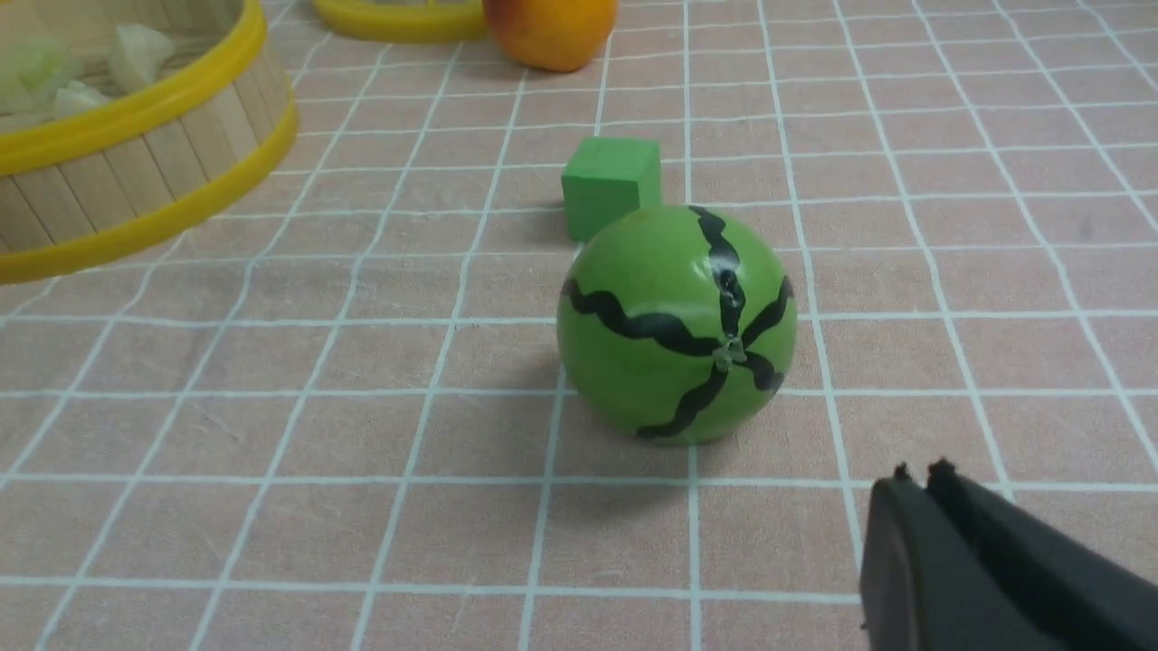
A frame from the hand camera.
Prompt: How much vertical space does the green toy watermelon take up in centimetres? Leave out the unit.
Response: 7.5

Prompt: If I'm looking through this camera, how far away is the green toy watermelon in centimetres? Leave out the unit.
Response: 22.4

